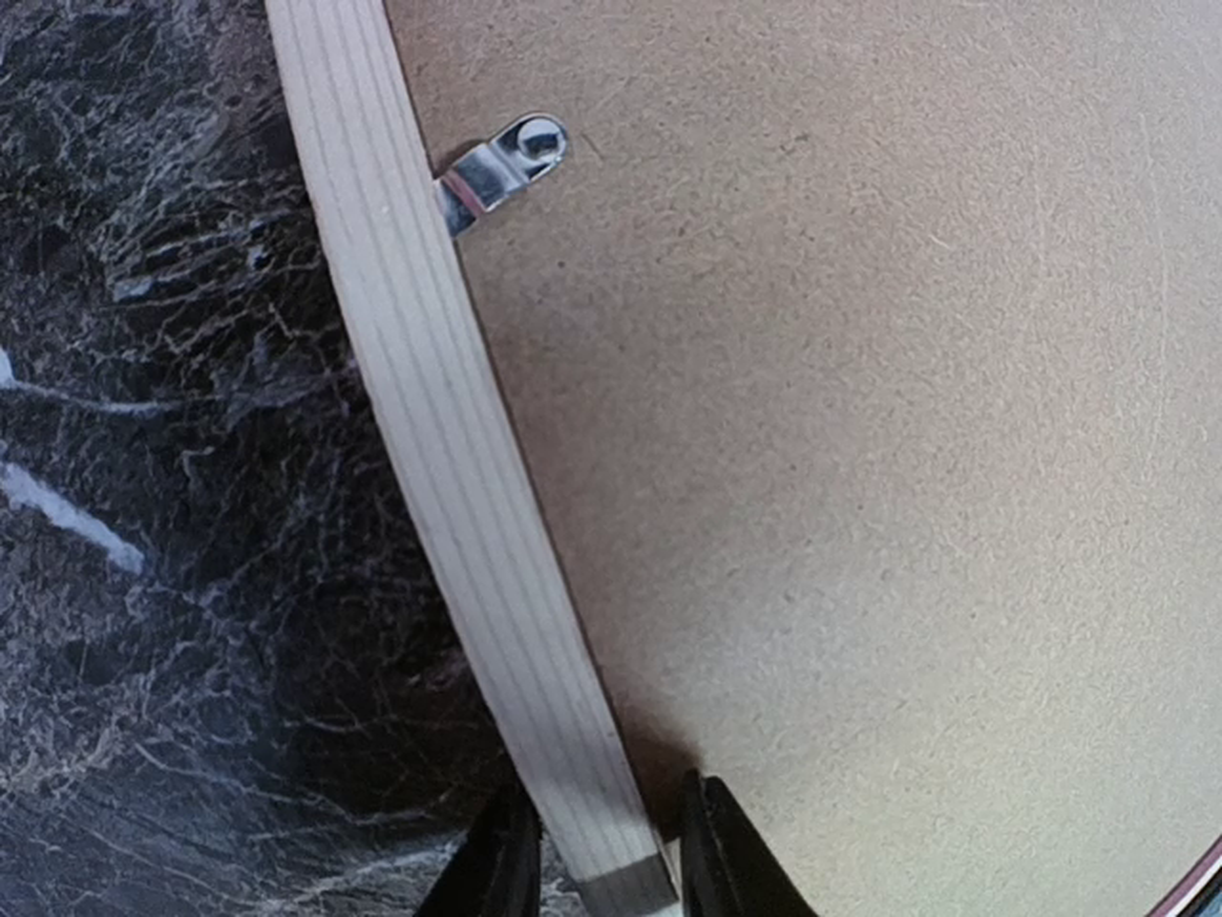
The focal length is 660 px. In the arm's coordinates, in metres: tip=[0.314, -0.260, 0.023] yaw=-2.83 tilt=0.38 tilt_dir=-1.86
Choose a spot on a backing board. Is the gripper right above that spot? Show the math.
Backing board: pixel (860, 478)
Going straight down, the gripper lands at: (609, 808)
Offset right in the picture ≈ 0.043 m
Offset up in the picture ≈ 0.049 m
Picture right, in the arm's axes = (cos(yaw), sin(yaw)) = (cos(-2.83), sin(-2.83)) = (-0.952, -0.307)
Picture up, in the arm's axes = (-sin(yaw), cos(yaw)) = (0.307, -0.952)
Move = offset right × picture right + offset up × picture up = 0.043 × (-0.952, -0.307) + 0.049 × (0.307, -0.952) = (-0.026, -0.060) m
Goal = tip + move = (0.314, -0.260) + (-0.026, -0.060) = (0.288, -0.320) m
Distance to move = √((-0.026)² + (-0.060)²) = 0.065 m
Lined up (within 0.02 m)? 0.065 ≥ 0.02, so no
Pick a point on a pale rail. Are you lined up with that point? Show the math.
Pale rail: pixel (449, 440)
Going straight down, the gripper lands at: (609, 808)
Offset right in the picture ≈ -0.020 m
Offset up in the picture ≈ 0.058 m
Picture right, in the arm's axes = (cos(yaw), sin(yaw)) = (cos(-2.83), sin(-2.83)) = (-0.952, -0.307)
Picture up, in the arm's axes = (-sin(yaw), cos(yaw)) = (0.307, -0.952)
Move = offset right × picture right + offset up × picture up = -0.020 × (-0.952, -0.307) + 0.058 × (0.307, -0.952) = (0.037, -0.049) m
Goal = tip + move = (0.314, -0.260) + (0.037, -0.049) = (0.351, -0.309) m
Distance to move = √(0.037² + (-0.049)²) = 0.061 m
Lined up (within 0.02 m)? 0.061 ≥ 0.02, so no
